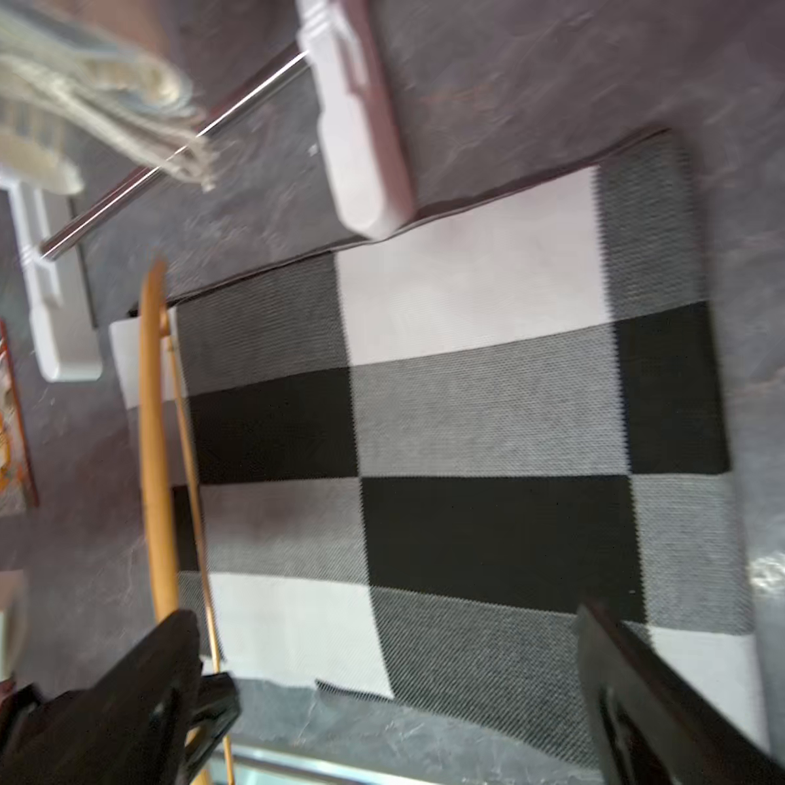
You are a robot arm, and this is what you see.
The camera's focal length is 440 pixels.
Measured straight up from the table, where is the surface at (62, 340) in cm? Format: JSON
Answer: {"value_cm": 3.2}
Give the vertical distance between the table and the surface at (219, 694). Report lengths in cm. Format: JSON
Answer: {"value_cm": 12.8}
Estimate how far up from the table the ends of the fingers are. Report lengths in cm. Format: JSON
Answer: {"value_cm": 18.7}
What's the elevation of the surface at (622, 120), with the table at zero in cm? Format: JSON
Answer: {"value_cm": 0.0}
